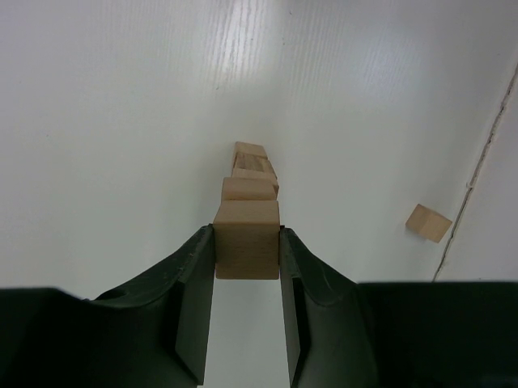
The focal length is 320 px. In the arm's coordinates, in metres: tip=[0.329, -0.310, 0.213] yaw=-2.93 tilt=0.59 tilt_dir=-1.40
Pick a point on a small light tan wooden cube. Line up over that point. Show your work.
Small light tan wooden cube: pixel (238, 189)
Where the gripper would land: (247, 233)
Offset right in the image ≈ -0.006 m
Offset up in the image ≈ 0.010 m
Image right, in the arm's axes = (cos(yaw), sin(yaw)) = (cos(-2.93), sin(-2.93)) = (-0.978, -0.210)
Image up, in the arm's axes = (-sin(yaw), cos(yaw)) = (0.210, -0.978)
Move = offset right × image right + offset up × image up = -0.006 × (-0.978, -0.210) + 0.010 × (0.210, -0.978) = (0.008, -0.009) m
New position = tip + move = (0.329, -0.310) + (0.008, -0.009) = (0.337, -0.319) m
Length of the move = √(0.008² + (-0.009)²) = 0.012 m
Already lined up (within 0.02 m)? 0.012 < 0.02, so yes
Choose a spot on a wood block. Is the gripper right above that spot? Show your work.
Wood block: pixel (425, 221)
Where the gripper would land: (247, 233)
Offset right in the image ≈ 0.194 m
Offset up in the image ≈ -0.069 m (measured in the arm's xy plane; from this camera angle, the point appears above the landing spot)
Image right, in the arm's axes = (cos(yaw), sin(yaw)) = (cos(-2.93), sin(-2.93)) = (-0.978, -0.210)
Image up, in the arm's axes = (-sin(yaw), cos(yaw)) = (0.210, -0.978)
Move = offset right × image right + offset up × image up = 0.194 × (-0.978, -0.210) + (-0.069) × (0.210, -0.978) = (-0.204, 0.027) m
New position = tip + move = (0.329, -0.310) + (-0.204, 0.027) = (0.125, -0.283) m
Length of the move = √((-0.204)² + 0.027²) = 0.206 m
Lined up (within 0.02 m)? 0.206 ≥ 0.02, so no
